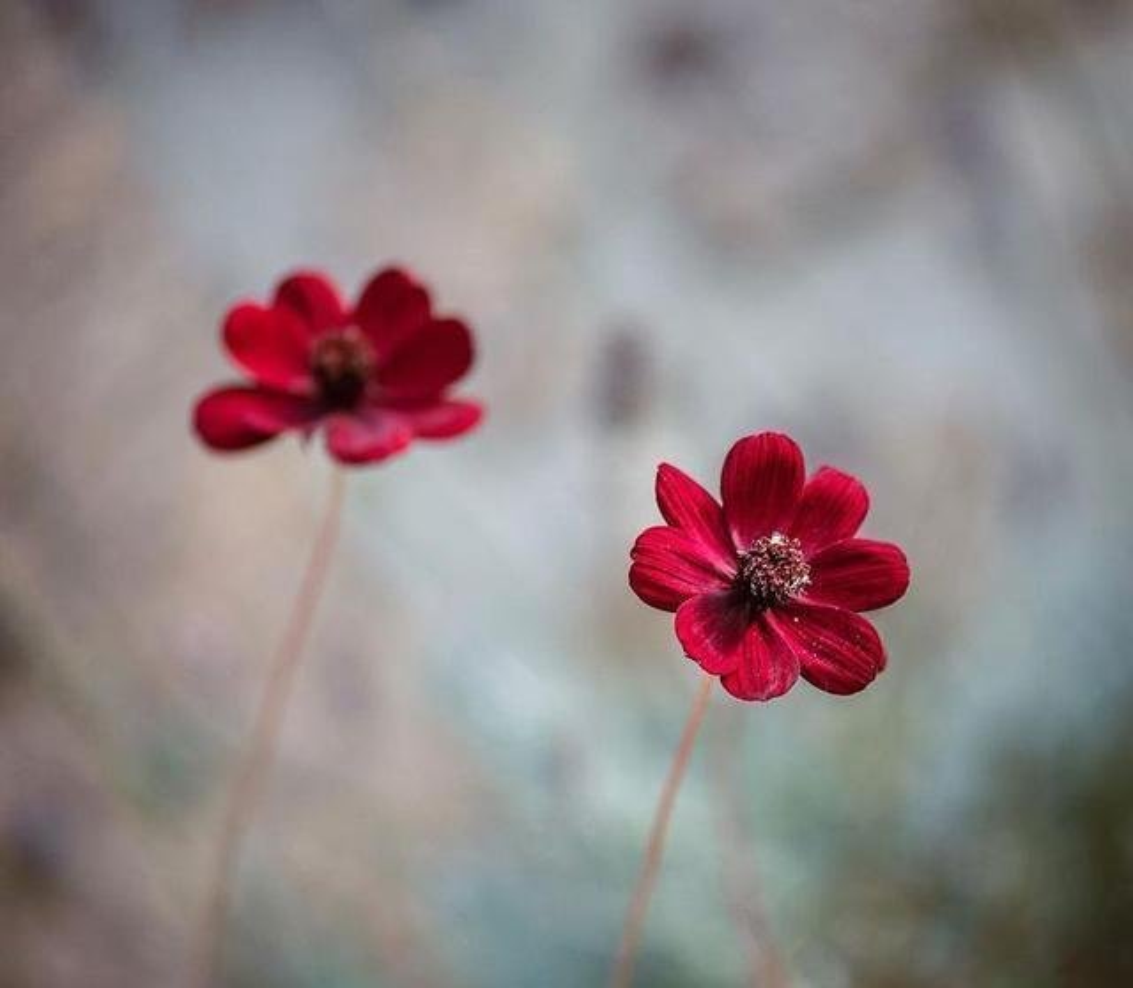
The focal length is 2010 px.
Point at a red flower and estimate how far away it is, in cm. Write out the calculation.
Location: (340, 370)
Endpoints: (199, 402), (471, 360)
Size in the image = √((471 − 199)² + (402 − 360)²) = 275 px
True size ≈ 4.3 cm
Distance = focal length × true size / size in the image = 2010 × 4.3 / 275 = 31.4 cm
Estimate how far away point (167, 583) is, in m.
0.434
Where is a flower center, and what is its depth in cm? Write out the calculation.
Location: (342, 367)
Endpoints: (339, 408), (347, 328)
Size in the image = √((347 − 339)² + (408 − 328)²) = 80 px
True size ≈ 1.2 cm
Distance = focal length × true size / size in the image = 2010 × 1.2 / 80 = 30.1 cm
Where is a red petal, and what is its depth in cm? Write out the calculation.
Location: (248, 416)
Endpoints: (193, 422), (317, 409)
Size in the image = √((317 − 193)² + (422 − 409)²) = 125 px
True size ≈ 1.9 cm
Distance = focal length × true size / size in the image = 2010 × 1.9 / 125 = 30.6 cm
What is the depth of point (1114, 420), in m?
0.459
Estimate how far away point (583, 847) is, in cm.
40.8
